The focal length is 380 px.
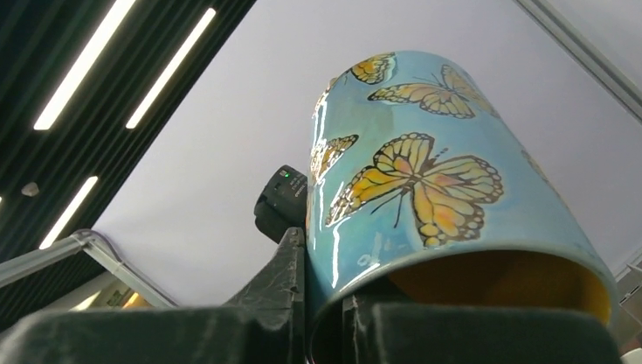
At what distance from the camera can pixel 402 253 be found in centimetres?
8.2

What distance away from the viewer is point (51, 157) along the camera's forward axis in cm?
237.1

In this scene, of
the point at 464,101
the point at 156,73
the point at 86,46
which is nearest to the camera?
the point at 464,101

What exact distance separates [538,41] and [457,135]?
0.802 meters

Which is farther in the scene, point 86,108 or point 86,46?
point 86,108

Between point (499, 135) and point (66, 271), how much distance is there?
3.903m

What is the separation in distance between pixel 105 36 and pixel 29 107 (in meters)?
0.578

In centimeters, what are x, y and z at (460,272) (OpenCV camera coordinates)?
(5.1, 3.3, 13.4)

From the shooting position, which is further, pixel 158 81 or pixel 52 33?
pixel 158 81

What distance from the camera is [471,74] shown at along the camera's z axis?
77.4 cm

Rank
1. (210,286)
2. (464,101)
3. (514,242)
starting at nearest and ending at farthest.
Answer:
(514,242) → (464,101) → (210,286)

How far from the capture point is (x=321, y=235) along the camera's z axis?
100mm

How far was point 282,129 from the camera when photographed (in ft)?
2.706

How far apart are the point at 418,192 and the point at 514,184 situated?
23 mm

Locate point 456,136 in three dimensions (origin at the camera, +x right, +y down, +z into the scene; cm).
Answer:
(3.8, -1.3, 10.5)

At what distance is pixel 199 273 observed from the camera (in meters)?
0.920

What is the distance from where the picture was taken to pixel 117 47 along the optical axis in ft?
7.144

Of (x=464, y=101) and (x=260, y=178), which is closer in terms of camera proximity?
(x=464, y=101)

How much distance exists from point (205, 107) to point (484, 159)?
812mm

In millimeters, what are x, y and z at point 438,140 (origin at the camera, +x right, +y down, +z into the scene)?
(33, -12, 105)

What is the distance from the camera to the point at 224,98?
0.829 meters

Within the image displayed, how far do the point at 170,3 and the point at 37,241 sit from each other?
198.3cm

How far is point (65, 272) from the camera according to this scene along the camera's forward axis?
10.595ft
